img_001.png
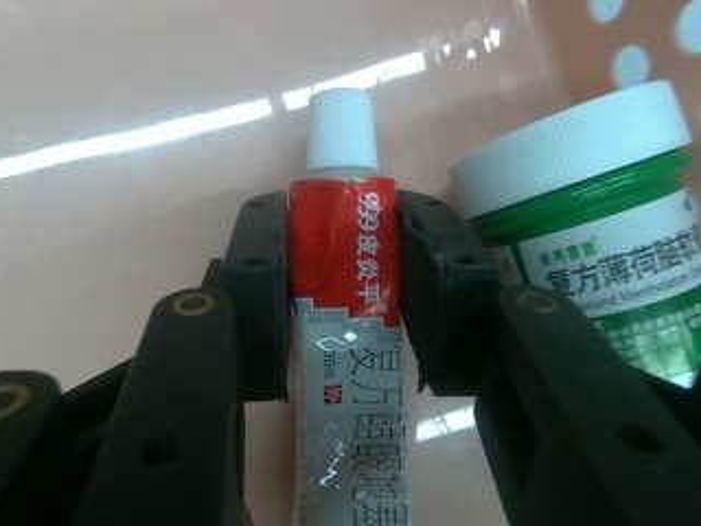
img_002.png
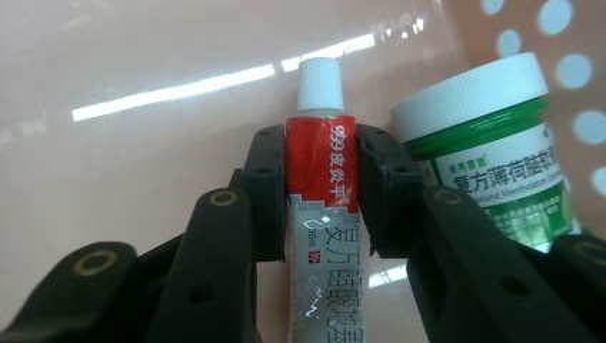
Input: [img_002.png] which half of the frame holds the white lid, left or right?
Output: right
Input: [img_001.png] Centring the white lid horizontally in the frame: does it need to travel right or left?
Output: left
